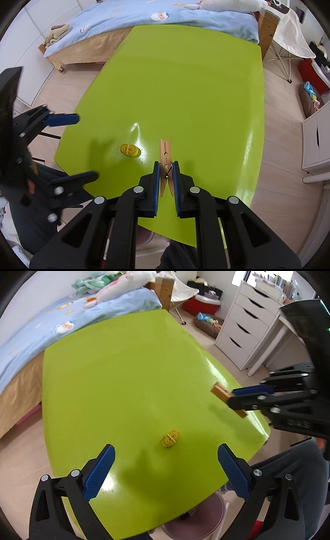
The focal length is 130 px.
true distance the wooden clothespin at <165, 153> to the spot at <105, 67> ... 34.0 centimetres
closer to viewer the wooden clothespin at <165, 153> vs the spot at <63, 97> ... The wooden clothespin at <165, 153>
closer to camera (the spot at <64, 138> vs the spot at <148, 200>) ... The spot at <148, 200>
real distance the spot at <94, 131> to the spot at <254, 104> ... 34.8 centimetres
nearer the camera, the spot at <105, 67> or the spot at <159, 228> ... The spot at <159, 228>
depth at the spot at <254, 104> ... 21.8 centimetres
